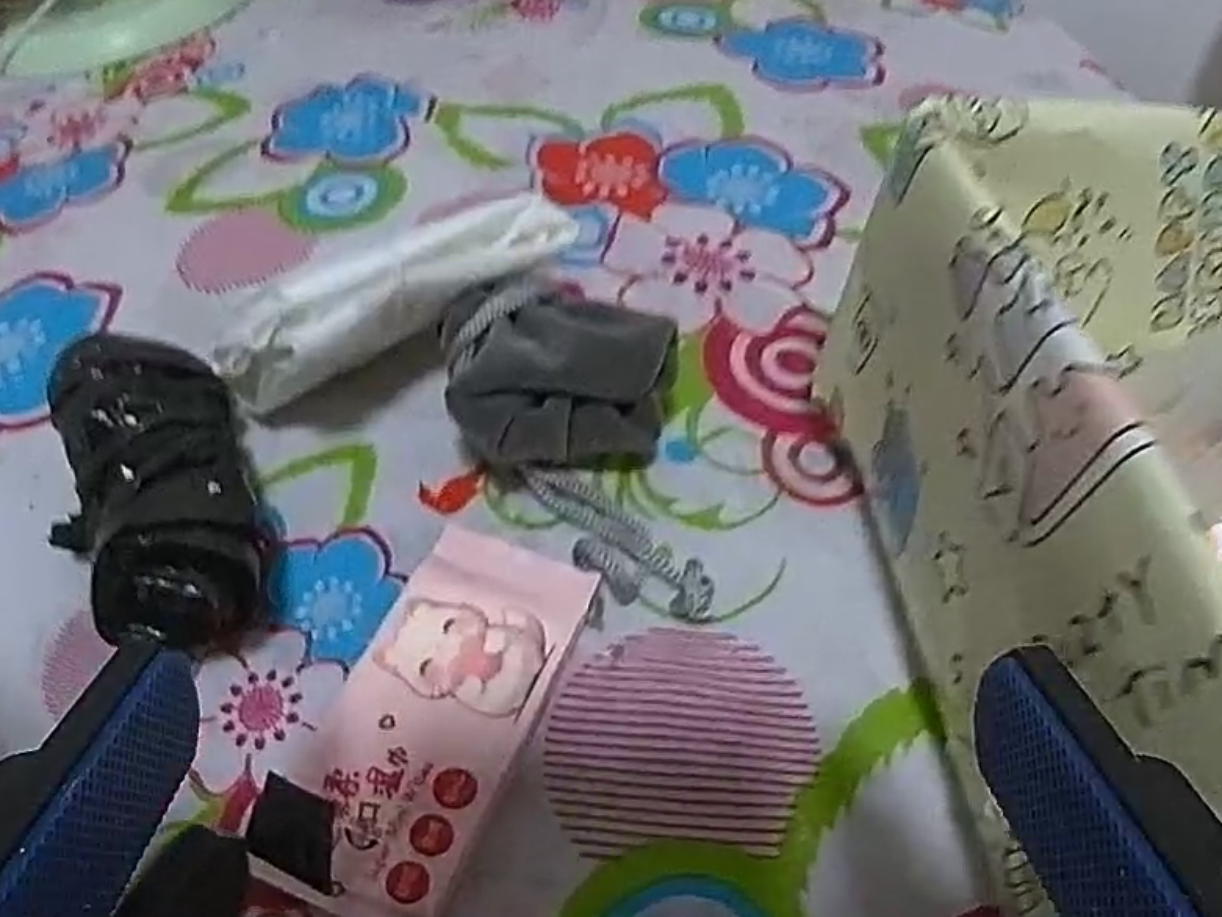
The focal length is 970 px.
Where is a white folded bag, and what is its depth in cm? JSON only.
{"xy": [390, 296], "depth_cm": 22.6}
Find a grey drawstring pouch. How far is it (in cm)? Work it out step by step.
Location: (568, 373)
Endpoints: (445, 386), (675, 363)
Size in pixels = √((675 − 445)² + (386 − 363)²) = 231 px
Actual size ≈ 5.6 cm
Depth = focal length × actual size / size in pixels = 970 × 5.6 / 231 = 23.5 cm
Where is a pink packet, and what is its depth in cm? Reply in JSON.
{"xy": [443, 720], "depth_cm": 18.6}
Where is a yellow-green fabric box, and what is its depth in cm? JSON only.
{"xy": [1092, 406], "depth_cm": 12.4}
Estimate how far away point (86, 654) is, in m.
0.205
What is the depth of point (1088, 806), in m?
0.078
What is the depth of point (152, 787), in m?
0.092
